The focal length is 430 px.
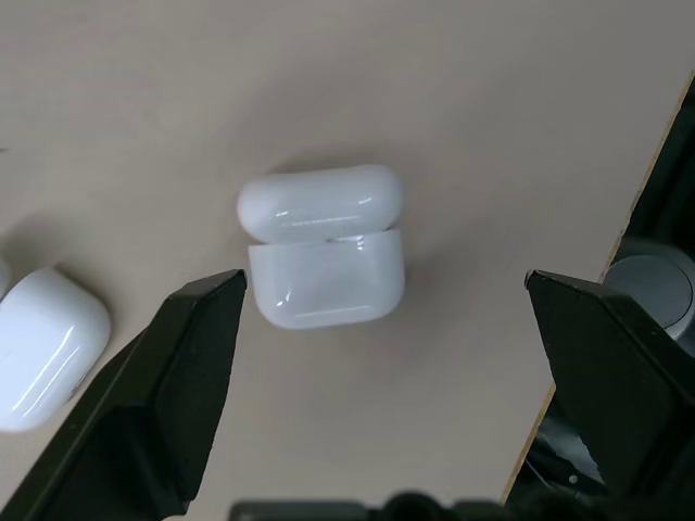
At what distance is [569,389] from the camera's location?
84 mm

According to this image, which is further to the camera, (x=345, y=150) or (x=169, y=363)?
(x=345, y=150)

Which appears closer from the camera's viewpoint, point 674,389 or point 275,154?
point 674,389

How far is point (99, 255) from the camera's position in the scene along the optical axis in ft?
0.457

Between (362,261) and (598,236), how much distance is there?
9.1 centimetres

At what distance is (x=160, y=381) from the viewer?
61 millimetres

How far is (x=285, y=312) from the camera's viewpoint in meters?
0.129

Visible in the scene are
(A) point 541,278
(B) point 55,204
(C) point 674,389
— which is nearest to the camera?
(C) point 674,389

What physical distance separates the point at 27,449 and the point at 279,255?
10.5 cm

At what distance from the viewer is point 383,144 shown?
5.62 inches

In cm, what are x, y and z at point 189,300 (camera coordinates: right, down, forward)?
(-2.8, 0.7, 7.7)

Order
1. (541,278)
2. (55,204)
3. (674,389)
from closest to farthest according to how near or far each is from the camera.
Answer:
(674,389)
(541,278)
(55,204)

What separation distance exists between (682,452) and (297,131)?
0.124 meters

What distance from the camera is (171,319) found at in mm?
71

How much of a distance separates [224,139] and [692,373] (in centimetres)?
13.2

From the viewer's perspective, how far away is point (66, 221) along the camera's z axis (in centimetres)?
13.8

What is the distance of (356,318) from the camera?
0.435 feet

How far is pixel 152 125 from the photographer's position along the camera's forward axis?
0.453 feet

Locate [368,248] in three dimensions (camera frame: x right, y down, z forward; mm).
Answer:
(7, -4, 135)

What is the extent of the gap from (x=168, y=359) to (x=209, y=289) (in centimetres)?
2.1

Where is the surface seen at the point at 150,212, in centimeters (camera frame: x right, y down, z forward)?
(-6.4, -1.6, 13.9)

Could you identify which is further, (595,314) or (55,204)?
(55,204)
